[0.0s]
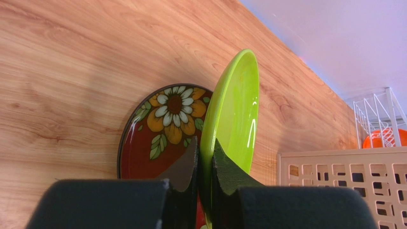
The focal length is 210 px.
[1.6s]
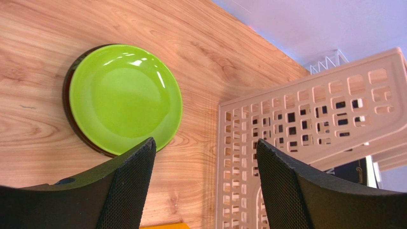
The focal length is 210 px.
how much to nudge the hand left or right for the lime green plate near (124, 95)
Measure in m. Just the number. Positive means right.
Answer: -0.113
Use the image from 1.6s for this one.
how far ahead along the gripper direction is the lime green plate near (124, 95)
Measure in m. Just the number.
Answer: 0.122
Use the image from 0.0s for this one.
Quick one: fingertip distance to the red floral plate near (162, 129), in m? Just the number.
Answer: 0.065
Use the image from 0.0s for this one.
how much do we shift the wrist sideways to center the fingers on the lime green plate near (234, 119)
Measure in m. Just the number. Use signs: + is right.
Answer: 0.027
